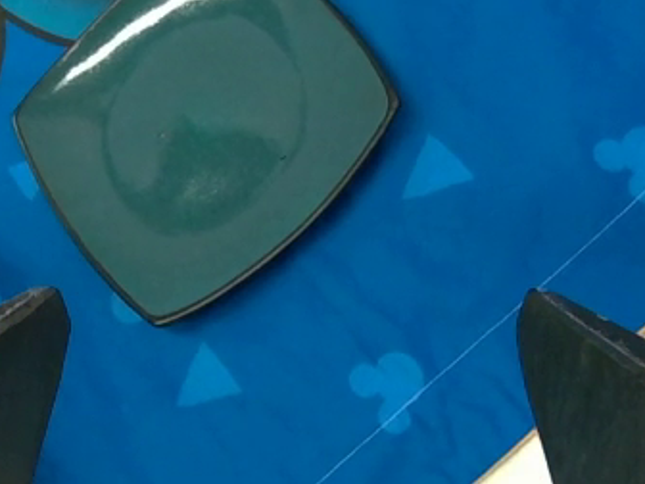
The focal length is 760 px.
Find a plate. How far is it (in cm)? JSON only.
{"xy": [202, 116], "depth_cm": 40.9}
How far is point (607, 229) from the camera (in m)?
0.34
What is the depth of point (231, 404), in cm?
37.4
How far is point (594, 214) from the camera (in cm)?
34.1
